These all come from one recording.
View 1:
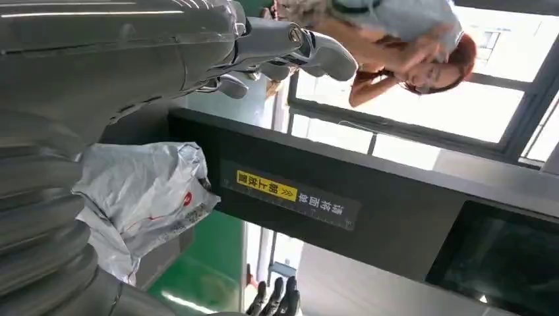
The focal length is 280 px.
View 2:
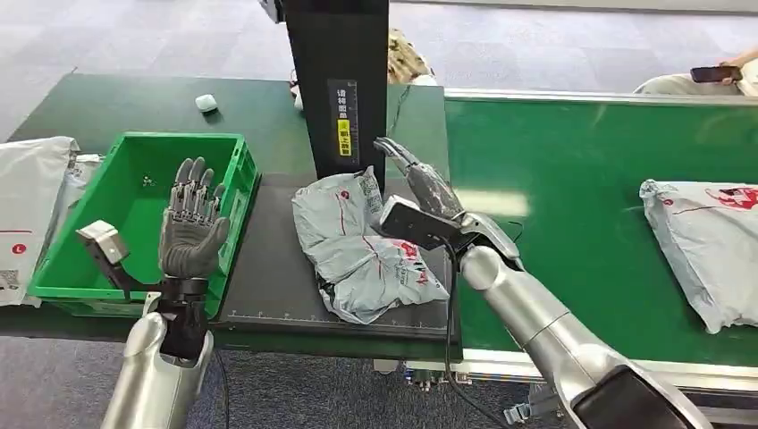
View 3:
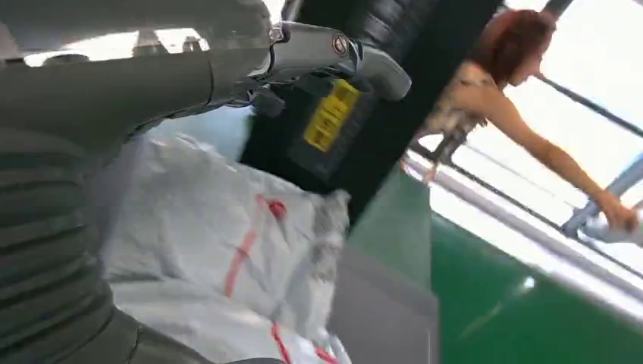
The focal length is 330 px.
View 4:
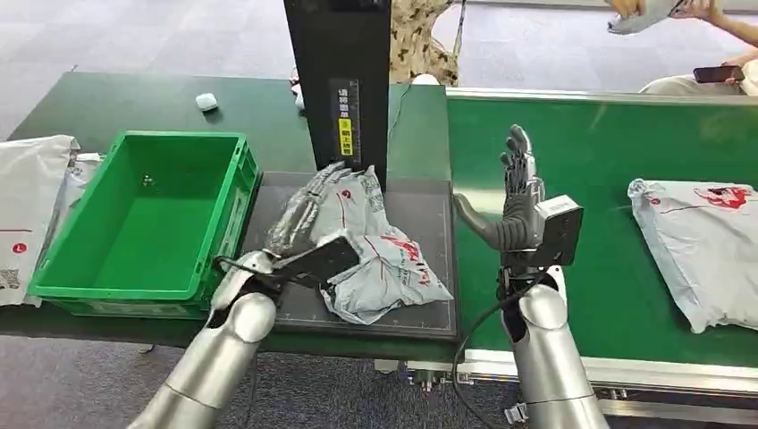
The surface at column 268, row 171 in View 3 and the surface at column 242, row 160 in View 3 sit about 3.0 centimetres from each other.
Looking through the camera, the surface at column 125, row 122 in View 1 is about 32.9 centimetres away.
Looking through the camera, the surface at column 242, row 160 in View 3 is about 33.3 centimetres away.
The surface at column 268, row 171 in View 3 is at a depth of 32.9 centimetres.
